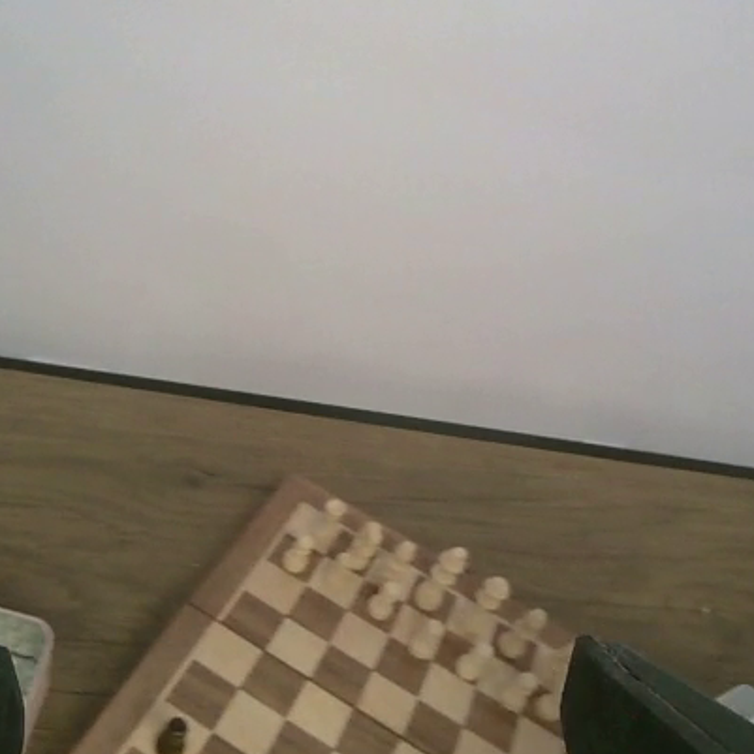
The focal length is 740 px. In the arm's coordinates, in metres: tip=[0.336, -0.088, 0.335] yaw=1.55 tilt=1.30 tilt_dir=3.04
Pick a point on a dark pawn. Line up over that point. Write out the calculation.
Dark pawn: pixel (172, 743)
Spot straight below the gripper: below the image
Gap right in the image ≈ 0.017 m
Gap up in the image ≈ 0.121 m
Image right, in the arm's axes = (cos(yaw), sin(yaw)) = (cos(1.55), sin(1.55)) = (0.021, 1.000)
Image up, in the arm's axes = (-sin(yaw), cos(yaw)) = (-1.000, 0.021)
Move = gap right × image right + gap up × image up = 0.017 × (0.021, 1.000) + 0.121 × (-1.000, 0.021) = (-0.121, 0.020) m
Target = tip + move = (0.336, -0.088) + (-0.121, 0.020) = (0.215, -0.068) m
Length of the move = √((-0.121)² + 0.020²) = 0.123 m
Already lined up (within 0.02 m)? 0.123 ≥ 0.02, so no
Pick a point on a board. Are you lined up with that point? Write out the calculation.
Board: pixel (339, 747)
Spot straight below the gripper: below the image
Gap right in the image ≈ 0.111 m
Gap up in the image ≈ 0.138 m
Image right, in the arm's axes = (cos(yaw), sin(yaw)) = (cos(1.55), sin(1.55)) = (0.021, 1.000)
Image up, in the arm's axes = (-sin(yaw), cos(yaw)) = (-1.000, 0.021)
Move = gap right × image right + gap up × image up = 0.111 × (0.021, 1.000) + 0.138 × (-1.000, 0.021) = (-0.136, 0.114) m
Target = tip + move = (0.336, -0.088) + (-0.136, 0.114) = (0.200, 0.026) m
Length of the move = √((-0.136)² + 0.114²) = 0.177 m
Lined up (within 0.02 m)? 0.177 ≥ 0.02, so no
